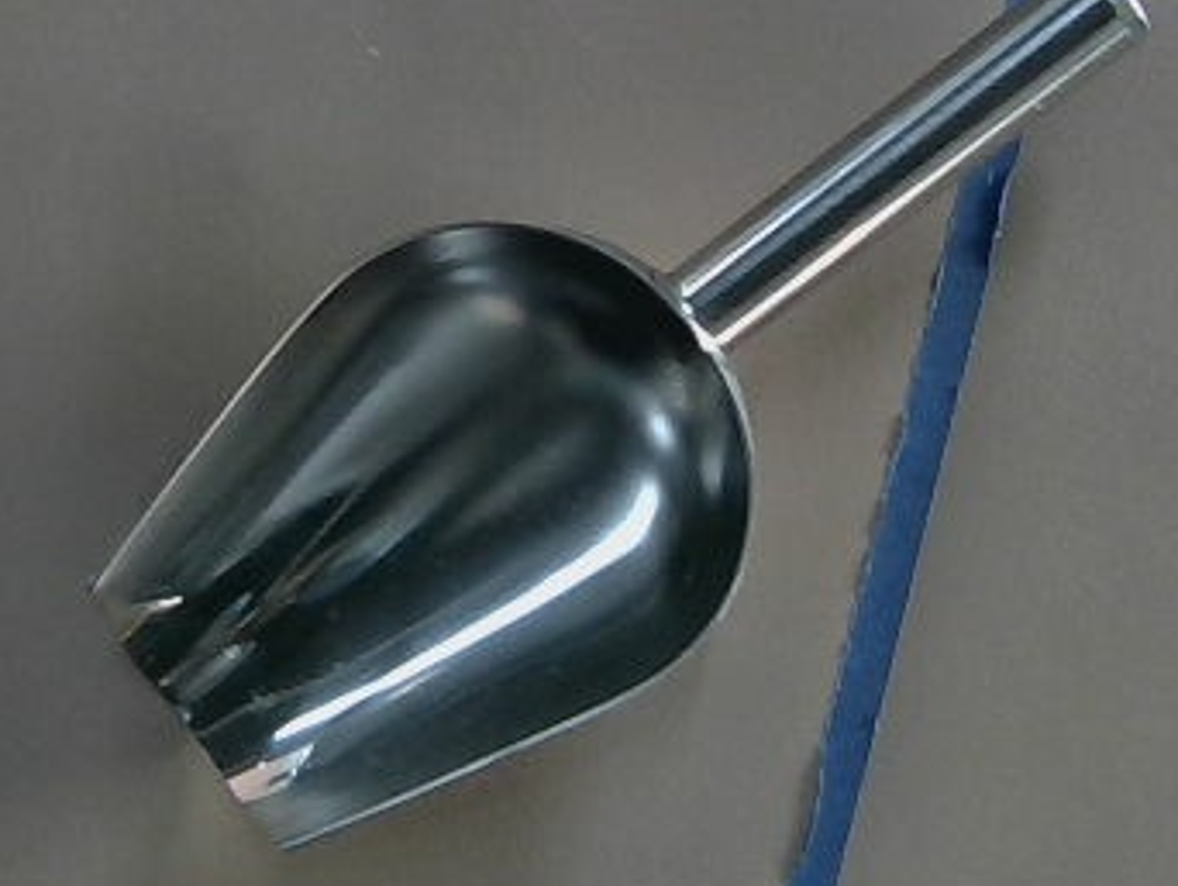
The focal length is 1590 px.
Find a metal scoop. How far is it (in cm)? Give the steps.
Position in the image: (463, 515)
Edge pixels: (180, 716), (1133, 0)
Size in the image = √((1133 − 180)² + (716 − 0)²) = 1192 px
Physical size ≈ 23.9 cm
Depth = focal length × physical size ÷ size in the image = 1590 × 23.9 ÷ 1192 = 31.9 cm
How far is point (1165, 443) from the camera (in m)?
0.329
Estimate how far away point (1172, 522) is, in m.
0.329
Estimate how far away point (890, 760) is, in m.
0.335
